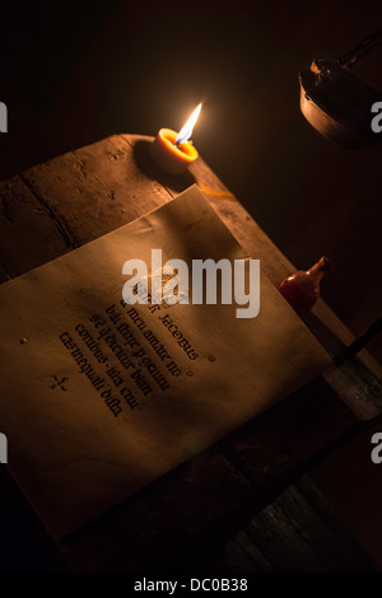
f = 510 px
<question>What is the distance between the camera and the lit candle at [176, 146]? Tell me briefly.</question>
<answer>Roughly 41.9 centimeters from the viewpoint.</answer>
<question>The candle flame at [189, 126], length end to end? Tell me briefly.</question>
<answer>3.7 centimeters.</answer>
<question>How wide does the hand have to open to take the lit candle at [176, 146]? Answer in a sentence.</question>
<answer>That'd be about 3.6 centimeters.</answer>
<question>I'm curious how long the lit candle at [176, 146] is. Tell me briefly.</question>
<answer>Maybe 5.9 centimeters.</answer>
